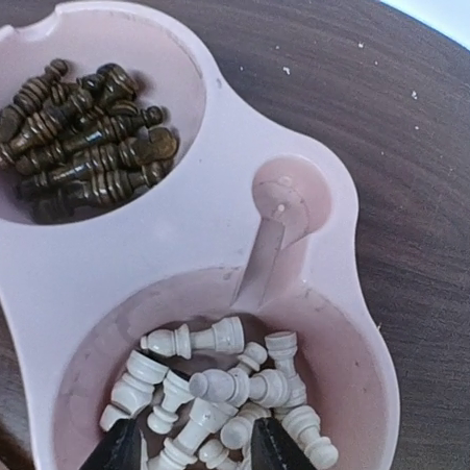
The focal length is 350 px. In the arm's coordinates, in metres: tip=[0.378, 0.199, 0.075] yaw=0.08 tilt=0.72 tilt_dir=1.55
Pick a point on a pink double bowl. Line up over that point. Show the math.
Pink double bowl: pixel (244, 231)
Going straight down, the gripper lands at: (186, 412)
Offset right in the image ≈ 0.019 m
Offset up in the image ≈ 0.067 m
Image right, in the arm's axes = (cos(yaw), sin(yaw)) = (cos(0.08), sin(0.08)) = (0.997, 0.080)
Image up, in the arm's axes = (-sin(yaw), cos(yaw)) = (-0.080, 0.997)
Move = offset right * image right + offset up * image up = 0.019 * (0.997, 0.080) + 0.067 * (-0.080, 0.997) = (0.014, 0.068) m
New position = tip + move = (0.378, 0.199) + (0.014, 0.068) = (0.392, 0.267) m
Distance to move = sqrt(0.014^2 + 0.068^2) = 0.069 m
Lined up already (within 0.02 m)? 0.069 >= 0.02, so no
